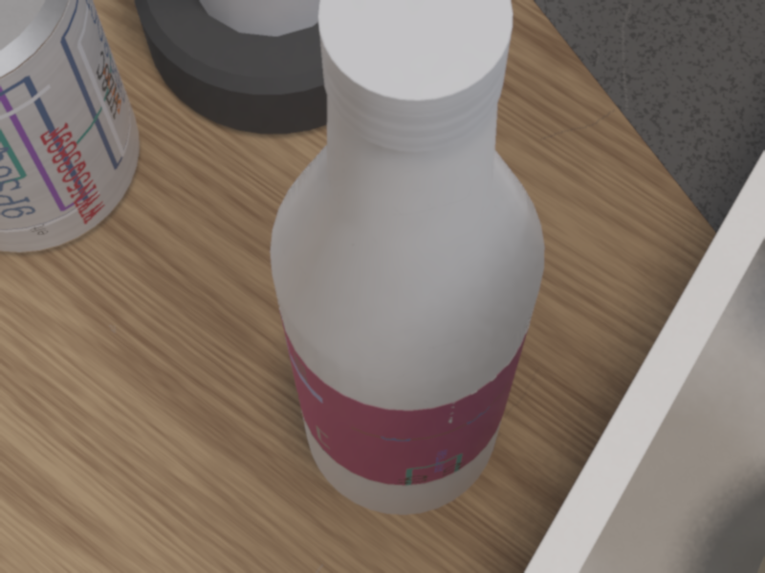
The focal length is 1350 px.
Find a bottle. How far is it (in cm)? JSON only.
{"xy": [407, 253], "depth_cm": 25.5}
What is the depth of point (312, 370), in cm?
30.9
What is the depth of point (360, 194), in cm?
24.1
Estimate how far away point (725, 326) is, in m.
0.431
